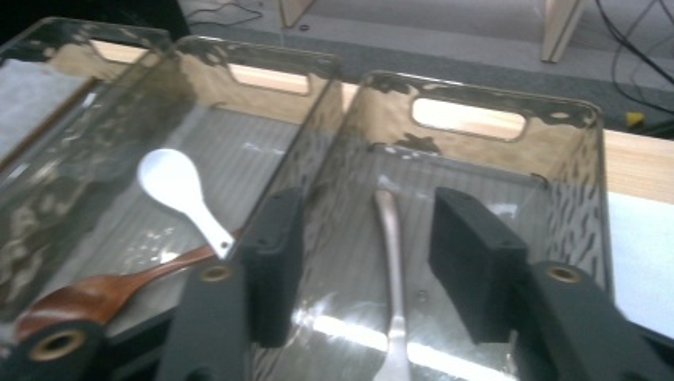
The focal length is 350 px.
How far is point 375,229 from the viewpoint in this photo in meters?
0.264

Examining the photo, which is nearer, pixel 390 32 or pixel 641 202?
pixel 641 202

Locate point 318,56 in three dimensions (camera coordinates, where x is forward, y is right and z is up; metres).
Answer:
(0.277, -0.014, 0.108)

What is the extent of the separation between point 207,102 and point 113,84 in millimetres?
96

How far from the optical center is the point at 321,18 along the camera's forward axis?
1.736 metres

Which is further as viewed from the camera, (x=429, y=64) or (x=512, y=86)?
(x=429, y=64)

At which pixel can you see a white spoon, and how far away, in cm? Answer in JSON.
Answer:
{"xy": [178, 194], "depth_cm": 27.9}

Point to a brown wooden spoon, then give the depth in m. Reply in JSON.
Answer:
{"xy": [102, 294], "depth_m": 0.233}

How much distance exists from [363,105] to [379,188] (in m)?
0.068

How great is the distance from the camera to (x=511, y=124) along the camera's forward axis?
0.812 feet

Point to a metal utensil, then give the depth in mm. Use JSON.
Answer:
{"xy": [390, 238], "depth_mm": 242}

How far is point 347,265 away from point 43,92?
0.374m

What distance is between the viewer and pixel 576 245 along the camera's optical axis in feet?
0.629

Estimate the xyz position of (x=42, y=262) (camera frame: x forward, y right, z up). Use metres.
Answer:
(0.248, -0.213, -0.052)

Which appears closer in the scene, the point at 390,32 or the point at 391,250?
the point at 391,250

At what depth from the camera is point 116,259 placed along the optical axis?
0.873ft

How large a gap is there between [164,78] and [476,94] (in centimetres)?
26.0

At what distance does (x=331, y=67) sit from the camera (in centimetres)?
28.1

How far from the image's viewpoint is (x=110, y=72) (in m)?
0.395

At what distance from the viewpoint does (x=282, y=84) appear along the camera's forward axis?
317mm
